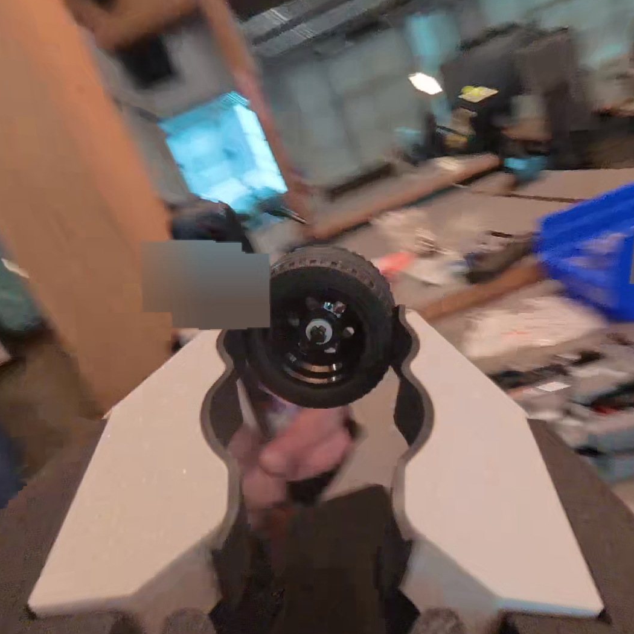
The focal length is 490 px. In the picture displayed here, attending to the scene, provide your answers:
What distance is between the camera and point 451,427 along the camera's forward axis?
0.09 meters

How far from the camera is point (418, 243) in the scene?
102.4 cm

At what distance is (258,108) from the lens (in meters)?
5.08

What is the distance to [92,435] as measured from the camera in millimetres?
85

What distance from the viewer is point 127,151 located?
738 millimetres

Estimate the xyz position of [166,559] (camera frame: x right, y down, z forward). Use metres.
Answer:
(-0.020, 0.033, 0.063)

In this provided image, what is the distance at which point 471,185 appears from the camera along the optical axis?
1.90 metres

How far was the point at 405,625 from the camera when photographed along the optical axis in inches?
10.88

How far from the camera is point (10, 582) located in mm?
60

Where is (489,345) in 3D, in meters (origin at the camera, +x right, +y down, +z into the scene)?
(0.222, 0.041, 0.623)

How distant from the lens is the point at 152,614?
0.198 ft
